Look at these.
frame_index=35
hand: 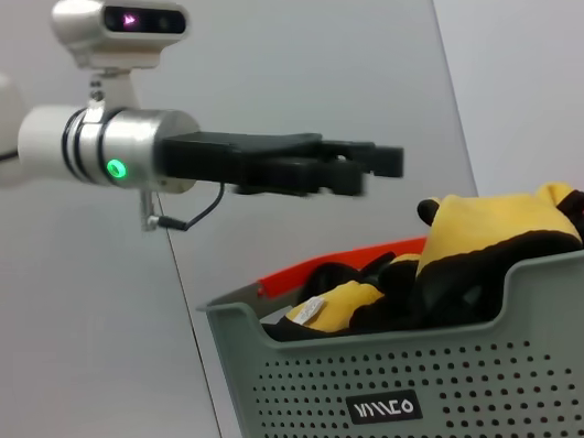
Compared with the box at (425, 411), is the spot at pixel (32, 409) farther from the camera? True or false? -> True.
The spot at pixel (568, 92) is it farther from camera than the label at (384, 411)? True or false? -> True.
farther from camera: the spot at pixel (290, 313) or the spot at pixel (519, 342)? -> My answer is the spot at pixel (290, 313).
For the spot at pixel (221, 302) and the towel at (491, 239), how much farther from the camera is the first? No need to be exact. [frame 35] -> 157 millimetres farther.
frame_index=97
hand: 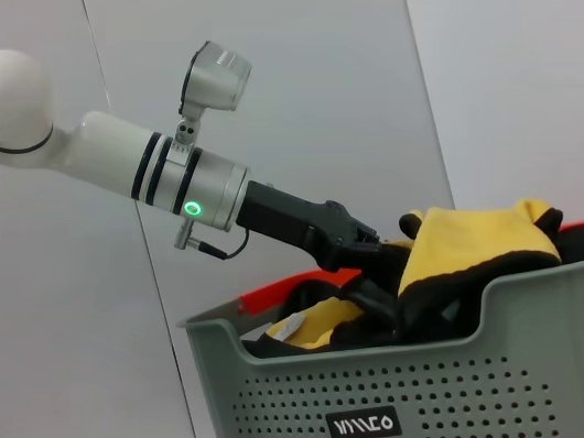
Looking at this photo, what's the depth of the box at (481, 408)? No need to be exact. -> Depth: 441 millimetres.
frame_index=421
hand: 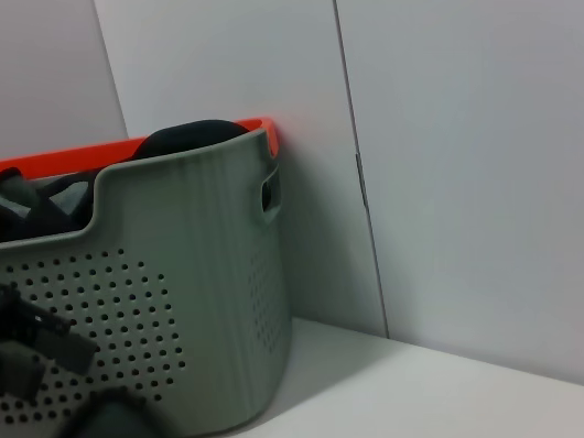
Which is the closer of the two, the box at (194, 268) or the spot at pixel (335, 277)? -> That's the box at (194, 268).
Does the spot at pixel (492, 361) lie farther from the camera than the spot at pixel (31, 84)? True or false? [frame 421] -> False.
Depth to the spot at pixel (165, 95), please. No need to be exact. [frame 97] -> It's roughly 769 millimetres from the lens.
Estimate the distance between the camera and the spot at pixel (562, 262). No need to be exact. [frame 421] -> That's 419 millimetres.
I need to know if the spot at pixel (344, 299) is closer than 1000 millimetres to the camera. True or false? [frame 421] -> True.
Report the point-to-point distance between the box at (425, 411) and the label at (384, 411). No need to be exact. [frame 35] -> Looks like 32 millimetres.
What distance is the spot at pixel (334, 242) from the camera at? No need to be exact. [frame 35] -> About 815 millimetres from the camera.
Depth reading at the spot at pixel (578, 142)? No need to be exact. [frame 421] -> 389 millimetres, roughly.
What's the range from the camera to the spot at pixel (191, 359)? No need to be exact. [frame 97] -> 772 millimetres from the camera.
